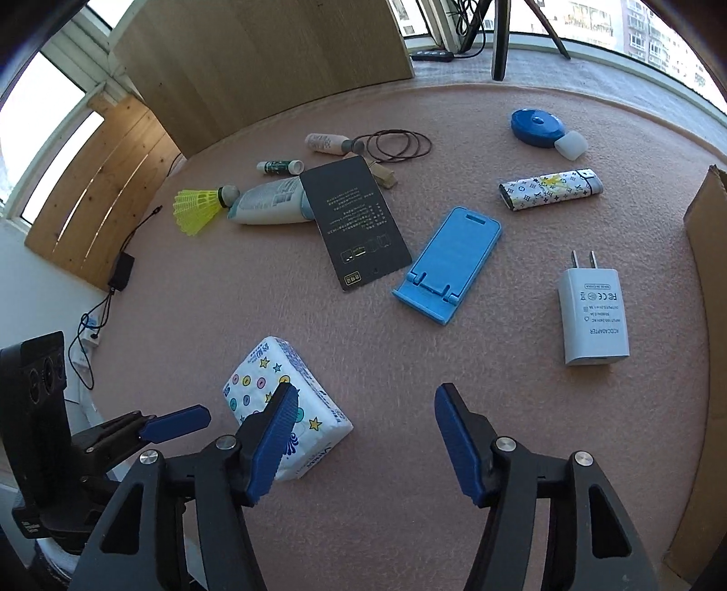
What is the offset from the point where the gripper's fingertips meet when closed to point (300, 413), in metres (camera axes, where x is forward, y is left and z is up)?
(0.007, 0.034, -0.014)

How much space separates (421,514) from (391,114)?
0.344 meters

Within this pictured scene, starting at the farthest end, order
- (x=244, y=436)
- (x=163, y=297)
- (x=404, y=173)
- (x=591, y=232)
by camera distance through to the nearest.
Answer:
(x=163, y=297) > (x=404, y=173) > (x=591, y=232) > (x=244, y=436)

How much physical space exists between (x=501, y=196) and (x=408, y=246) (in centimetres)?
7.7

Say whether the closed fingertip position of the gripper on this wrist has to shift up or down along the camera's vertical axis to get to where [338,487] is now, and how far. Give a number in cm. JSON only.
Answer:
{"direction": "down", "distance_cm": 6.3}

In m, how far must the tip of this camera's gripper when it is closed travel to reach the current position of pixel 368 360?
0.035

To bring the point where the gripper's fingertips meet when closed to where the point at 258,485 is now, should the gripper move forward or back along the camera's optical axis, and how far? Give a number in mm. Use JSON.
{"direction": "back", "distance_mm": 64}

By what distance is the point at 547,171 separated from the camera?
0.157 meters

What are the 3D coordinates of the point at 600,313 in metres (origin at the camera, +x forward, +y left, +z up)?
(0.100, -0.114, 0.001)

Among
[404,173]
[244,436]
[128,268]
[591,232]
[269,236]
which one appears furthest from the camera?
[128,268]

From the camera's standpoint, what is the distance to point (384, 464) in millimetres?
138

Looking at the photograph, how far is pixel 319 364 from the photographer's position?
17.4cm

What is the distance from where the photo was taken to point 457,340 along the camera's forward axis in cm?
14.7

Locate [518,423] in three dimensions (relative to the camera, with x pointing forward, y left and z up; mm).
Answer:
(120, -78, -55)

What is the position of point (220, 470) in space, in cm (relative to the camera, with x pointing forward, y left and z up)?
(6.1, 3.9, -4.2)

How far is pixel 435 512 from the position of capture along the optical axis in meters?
0.118

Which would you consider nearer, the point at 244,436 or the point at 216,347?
the point at 244,436

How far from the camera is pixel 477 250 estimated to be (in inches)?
6.10

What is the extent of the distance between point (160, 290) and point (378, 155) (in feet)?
1.038

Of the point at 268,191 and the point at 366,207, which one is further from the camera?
the point at 268,191

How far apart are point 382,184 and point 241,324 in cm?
15.9

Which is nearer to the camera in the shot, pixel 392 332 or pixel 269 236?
pixel 392 332

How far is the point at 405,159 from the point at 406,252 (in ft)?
0.320

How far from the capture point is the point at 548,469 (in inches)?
2.47

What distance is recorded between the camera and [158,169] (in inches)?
19.58

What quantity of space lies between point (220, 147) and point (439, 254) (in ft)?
1.638

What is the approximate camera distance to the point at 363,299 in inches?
7.01
